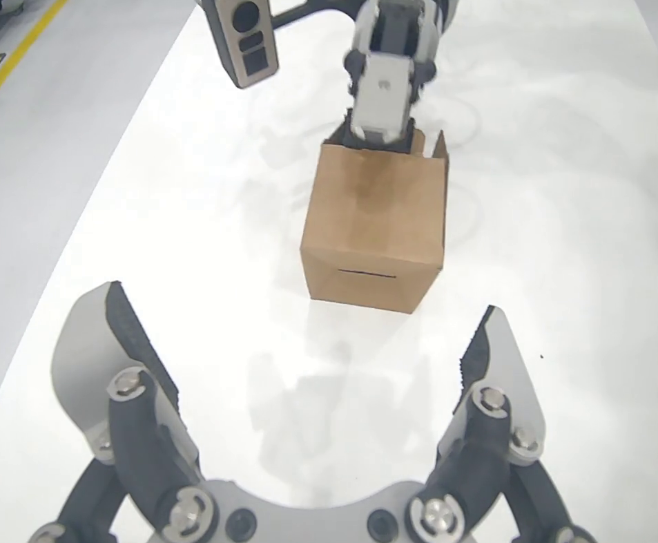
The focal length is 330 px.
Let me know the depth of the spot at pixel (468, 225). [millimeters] 291 mm
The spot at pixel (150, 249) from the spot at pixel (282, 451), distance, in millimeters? 200 mm
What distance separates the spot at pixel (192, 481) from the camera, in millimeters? 64 mm
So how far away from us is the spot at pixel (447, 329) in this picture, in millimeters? 251 mm
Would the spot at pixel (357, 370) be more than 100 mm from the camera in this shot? yes
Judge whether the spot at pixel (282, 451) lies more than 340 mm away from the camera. no
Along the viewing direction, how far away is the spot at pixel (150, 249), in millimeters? 282 mm
